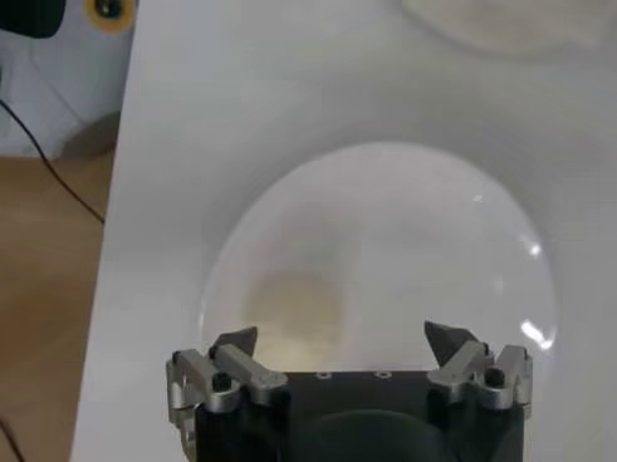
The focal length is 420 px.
The Euclidean distance from the plate seen at (x=422, y=240) to the spot at (x=206, y=133) measures 0.20 metres.
The plate seen at (x=422, y=240) lies at roughly 0.36 metres from the camera.
The distance between the camera and the spot at (x=241, y=409) comes out to 0.15 metres.
Relative to the camera, the spot at (x=53, y=280) sits at a depth of 1.06 metres.
Looking at the spot at (x=206, y=133) and the spot at (x=74, y=329), what sits nearer the lens is the spot at (x=206, y=133).
In this image, the depth of the spot at (x=295, y=284) is roughly 0.35 metres.
From the lens, the spot at (x=245, y=200) is about 0.34 metres away.
The spot at (x=156, y=278) appears at a camera distance of 0.34 metres.
